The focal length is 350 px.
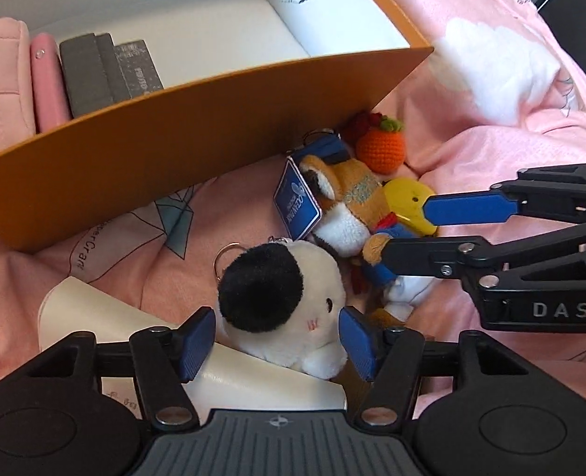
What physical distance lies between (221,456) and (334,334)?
0.099 m

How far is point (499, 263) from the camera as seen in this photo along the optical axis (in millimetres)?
118

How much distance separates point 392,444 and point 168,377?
51mm

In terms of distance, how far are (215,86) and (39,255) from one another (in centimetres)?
15.4

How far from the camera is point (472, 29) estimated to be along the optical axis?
25.9cm

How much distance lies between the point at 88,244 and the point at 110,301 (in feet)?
0.189

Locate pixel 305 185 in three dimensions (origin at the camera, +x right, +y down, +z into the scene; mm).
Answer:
(7, -30, 196)

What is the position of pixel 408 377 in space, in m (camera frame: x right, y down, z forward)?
(0.027, 0.033, 0.075)

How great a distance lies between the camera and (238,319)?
0.420 ft

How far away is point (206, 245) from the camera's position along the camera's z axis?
0.222 m

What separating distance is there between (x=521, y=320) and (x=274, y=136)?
18.7cm

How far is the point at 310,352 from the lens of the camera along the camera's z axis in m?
0.136

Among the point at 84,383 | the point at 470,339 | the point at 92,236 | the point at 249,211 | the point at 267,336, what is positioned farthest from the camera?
the point at 249,211

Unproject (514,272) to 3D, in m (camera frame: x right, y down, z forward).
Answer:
(0.078, 0.012, 0.105)

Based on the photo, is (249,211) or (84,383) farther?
(249,211)

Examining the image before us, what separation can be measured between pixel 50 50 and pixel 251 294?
0.591 feet

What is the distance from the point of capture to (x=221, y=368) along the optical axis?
0.126m

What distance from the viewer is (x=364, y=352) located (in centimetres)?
10.7

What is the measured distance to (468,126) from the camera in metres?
0.287

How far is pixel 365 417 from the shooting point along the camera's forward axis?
61 millimetres

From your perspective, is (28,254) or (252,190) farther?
(252,190)

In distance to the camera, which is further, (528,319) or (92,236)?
(92,236)

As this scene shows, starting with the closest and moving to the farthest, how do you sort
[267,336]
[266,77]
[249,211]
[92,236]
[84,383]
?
[84,383] < [267,336] < [266,77] < [92,236] < [249,211]
